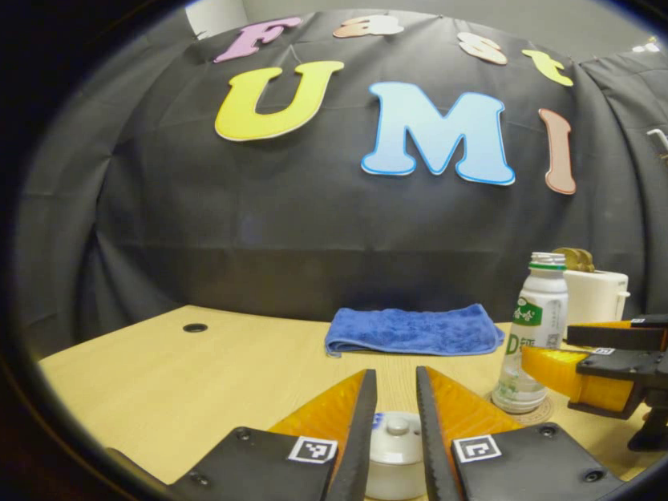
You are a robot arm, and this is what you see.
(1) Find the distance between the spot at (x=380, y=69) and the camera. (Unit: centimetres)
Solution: 55.5 cm
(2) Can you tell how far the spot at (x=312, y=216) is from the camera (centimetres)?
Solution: 57.7 cm
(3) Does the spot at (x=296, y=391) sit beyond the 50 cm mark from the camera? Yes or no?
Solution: no
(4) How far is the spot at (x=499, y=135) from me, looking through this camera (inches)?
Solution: 19.0 in
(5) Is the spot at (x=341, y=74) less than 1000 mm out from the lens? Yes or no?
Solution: yes
